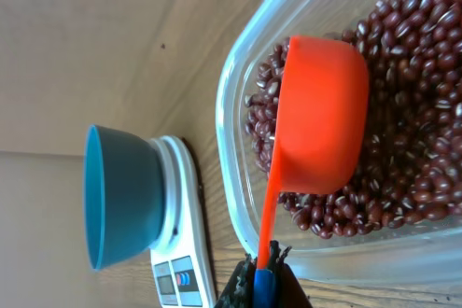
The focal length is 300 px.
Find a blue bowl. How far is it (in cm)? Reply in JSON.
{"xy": [123, 192], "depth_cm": 29.7}
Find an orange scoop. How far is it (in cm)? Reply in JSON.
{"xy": [323, 98], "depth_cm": 9.8}
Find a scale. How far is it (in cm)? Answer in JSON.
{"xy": [179, 260], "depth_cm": 35.2}
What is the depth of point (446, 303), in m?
0.142
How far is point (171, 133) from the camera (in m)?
0.446
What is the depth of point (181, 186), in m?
0.344
